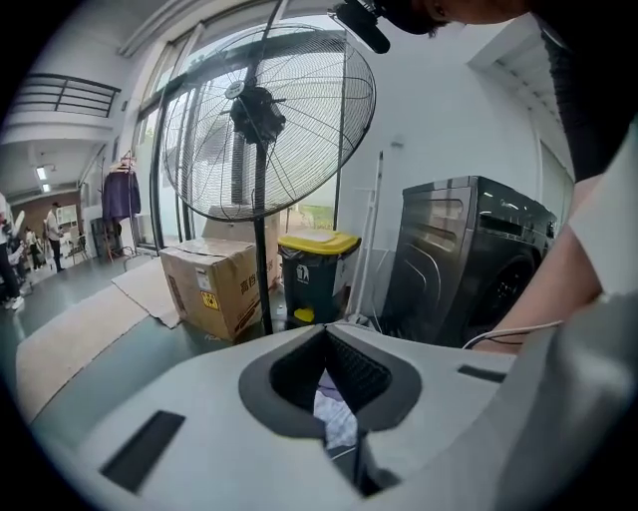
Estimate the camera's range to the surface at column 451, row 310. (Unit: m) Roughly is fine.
0.31 meters

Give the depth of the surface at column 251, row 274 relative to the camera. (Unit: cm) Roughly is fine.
84 centimeters

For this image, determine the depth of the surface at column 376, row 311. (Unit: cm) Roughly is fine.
92 centimeters

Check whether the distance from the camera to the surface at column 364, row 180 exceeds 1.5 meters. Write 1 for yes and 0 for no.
0

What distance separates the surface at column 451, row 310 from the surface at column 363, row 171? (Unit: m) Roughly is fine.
0.90 meters

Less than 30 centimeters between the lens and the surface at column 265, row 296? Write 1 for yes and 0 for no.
0

